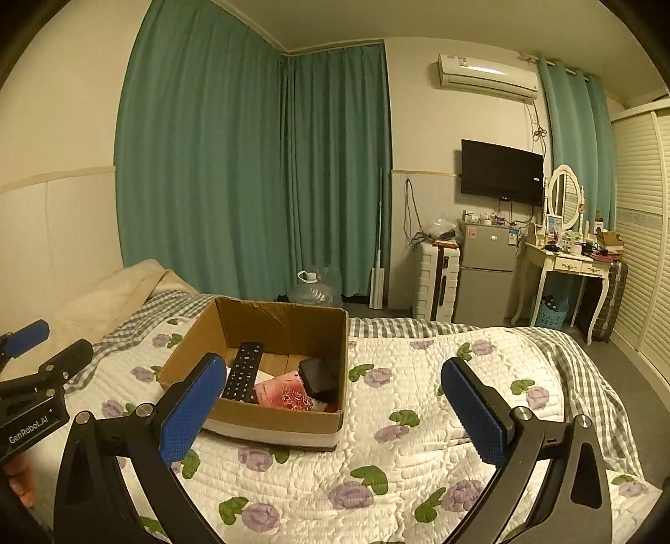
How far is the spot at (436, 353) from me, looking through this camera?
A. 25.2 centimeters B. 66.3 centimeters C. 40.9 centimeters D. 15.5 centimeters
C.
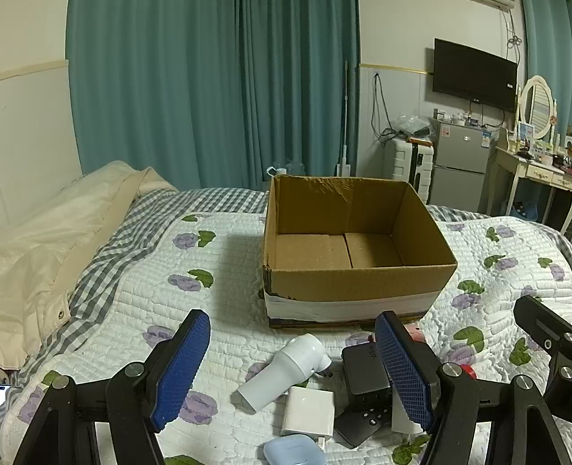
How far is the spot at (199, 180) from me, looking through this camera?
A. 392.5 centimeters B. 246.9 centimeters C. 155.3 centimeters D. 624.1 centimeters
C.
